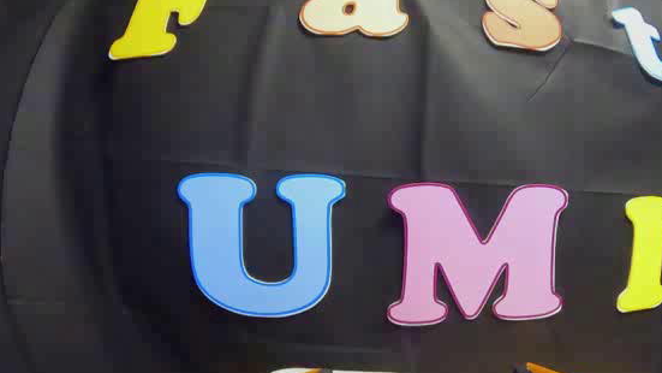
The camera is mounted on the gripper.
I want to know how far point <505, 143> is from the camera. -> 0.685 metres
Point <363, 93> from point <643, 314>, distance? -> 0.830 metres
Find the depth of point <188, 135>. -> 0.751 metres
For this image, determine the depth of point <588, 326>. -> 0.622 metres
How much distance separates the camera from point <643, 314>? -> 0.599 metres
